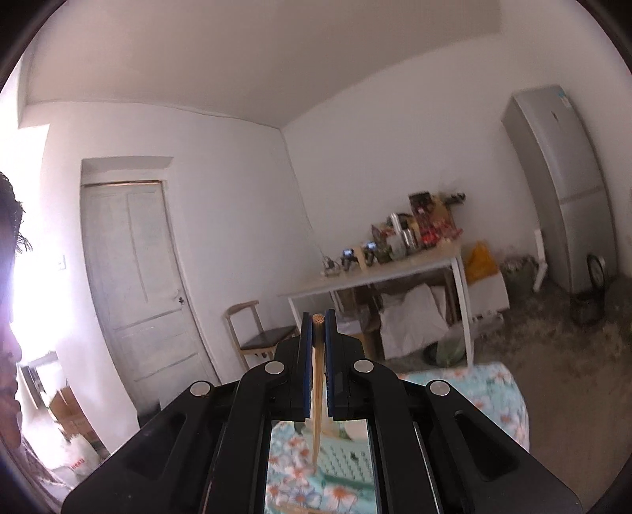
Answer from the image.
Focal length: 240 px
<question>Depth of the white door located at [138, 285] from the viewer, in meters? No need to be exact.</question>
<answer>1.44 meters</answer>
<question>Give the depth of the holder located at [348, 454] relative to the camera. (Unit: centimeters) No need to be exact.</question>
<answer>28 centimeters</answer>
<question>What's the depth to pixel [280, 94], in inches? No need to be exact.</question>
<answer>88 inches</answer>
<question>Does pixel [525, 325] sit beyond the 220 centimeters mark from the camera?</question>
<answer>No</answer>
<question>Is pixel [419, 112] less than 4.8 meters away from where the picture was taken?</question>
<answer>Yes</answer>
